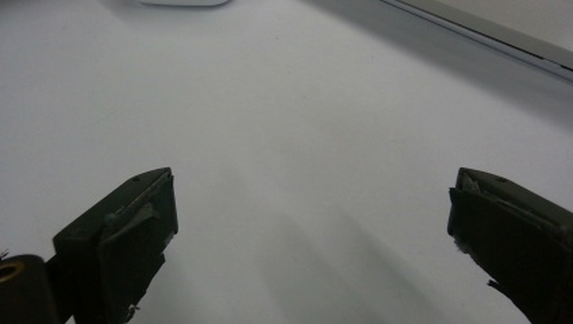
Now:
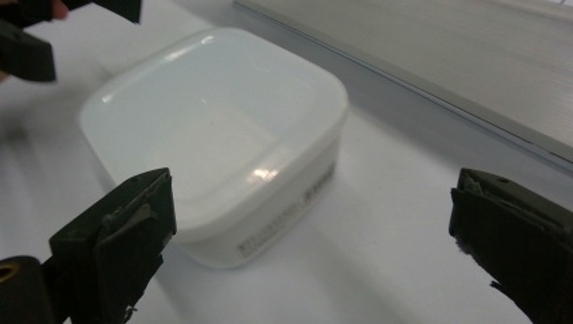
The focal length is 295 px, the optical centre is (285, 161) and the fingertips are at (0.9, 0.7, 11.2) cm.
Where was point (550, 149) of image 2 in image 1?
[563, 62]
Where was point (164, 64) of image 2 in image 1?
out of view
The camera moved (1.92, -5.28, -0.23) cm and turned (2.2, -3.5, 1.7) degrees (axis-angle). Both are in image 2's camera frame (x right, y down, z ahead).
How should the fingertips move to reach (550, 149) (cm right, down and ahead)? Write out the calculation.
Same point in image 1: (563, 62)
Lens distortion: small
With the camera's turn undone = (563, 62) rotated by (-2.2, 3.5, -1.7) degrees = (592, 60)
Disparity in y = 60 − 149 = -89 px
Pixels from centre = 60 − 161 = -101 px
Depth = (focal length × move down − pixels from centre × move ahead) / disparity = (295 × (-5.28) − (-101) × (-0.23)) / (-89) = (-1557.6 − 23.23) / (-89) = -1580.83 / (-89) = 17.8 cm
Right of the camera ≈ 16.2 cm
Down from the camera ≈ -0.8 cm
From the fingertips = (right, down, depth) − fingertips = (16.2, -0.8, 17.8) − (0.9, 0.7, 11.2) = (15.3, -1.5, 6.6) cm
Would closing now pinch that exact spot? no
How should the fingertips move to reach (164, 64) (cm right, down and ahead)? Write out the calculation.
Same point in image 1: out of view, so can't triangulate
Depth ≈ 17.4 cm
Right of the camera = (x − centre x) × depth / focal length = (164 − 285) × 17.4 / 295 = -7.1 cm
Down from the camera = (y − centre y) × depth / focal length = (64 − 161) × 17.4 / 295 = -5.7 cm
From the fingertips = (right, down, depth) − fingertips = (-7.1, -5.7, 17.4) − (0.9, 0.7, 11.2) = (-8.0, -6.4, 6.2) cm
Would closing now pinch that exact spot? no
